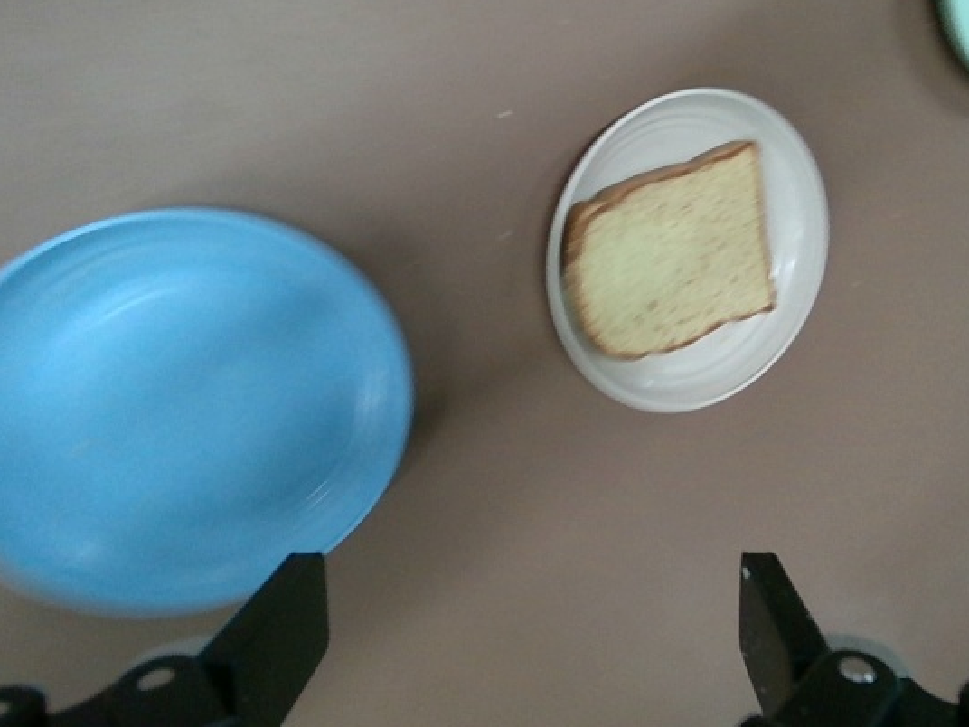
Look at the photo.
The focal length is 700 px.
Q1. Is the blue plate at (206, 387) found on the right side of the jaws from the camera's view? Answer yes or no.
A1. No.

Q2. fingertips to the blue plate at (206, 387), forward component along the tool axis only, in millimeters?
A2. 182 millimeters.

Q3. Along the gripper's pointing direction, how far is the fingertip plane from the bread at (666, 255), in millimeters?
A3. 268 millimeters.

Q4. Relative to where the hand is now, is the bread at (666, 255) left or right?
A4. Right.

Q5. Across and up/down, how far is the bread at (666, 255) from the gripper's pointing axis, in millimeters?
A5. Right by 61 millimeters and up by 66 millimeters.

